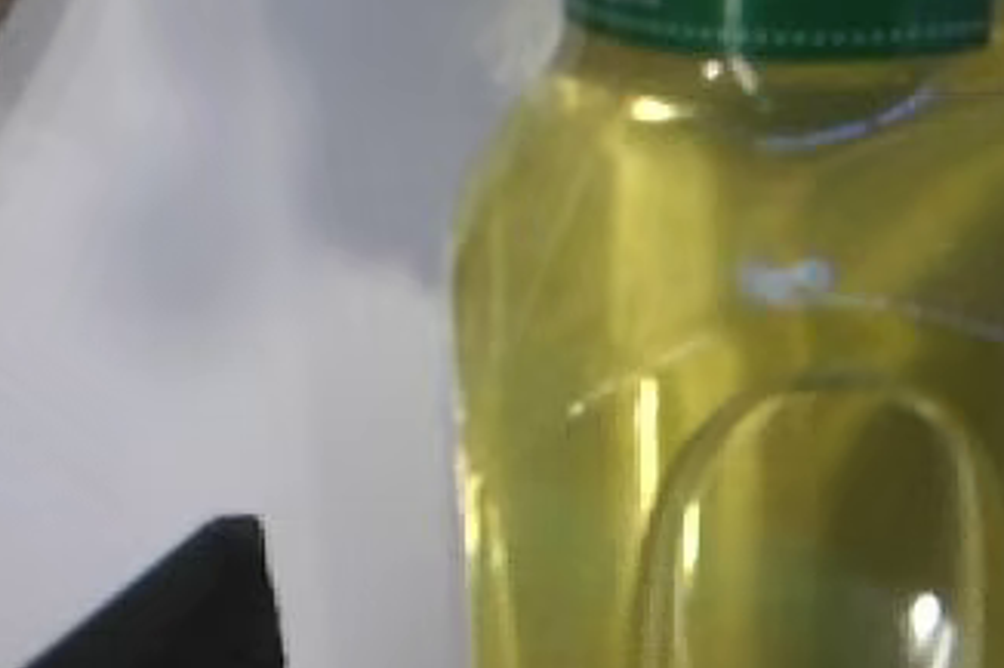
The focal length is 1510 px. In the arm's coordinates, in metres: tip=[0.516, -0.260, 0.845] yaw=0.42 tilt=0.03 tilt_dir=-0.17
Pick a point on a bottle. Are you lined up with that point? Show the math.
Bottle: pixel (817, 275)
Spot straight below the gripper: (709, 551)
Error right in the picture ≈ 0.007 m
Error up in the picture ≈ 0.025 m
Picture right, in the arm's axes = (cos(yaw), sin(yaw)) = (cos(0.42), sin(0.42)) = (0.913, 0.408)
Picture up, in the arm's axes = (-sin(yaw), cos(yaw)) = (-0.408, 0.913)
Move = error right × picture right + error up × picture up = 0.007 × (0.913, 0.408) + 0.025 × (-0.408, 0.913) = (-0.004, 0.026) m
New position = tip + move = (0.516, -0.260) + (-0.004, 0.026) = (0.512, -0.234) m
Length of the move = √((-0.004)² + 0.026²) = 0.026 m
Lined up (within 0.02 m)? 0.026 ≥ 0.02, so no
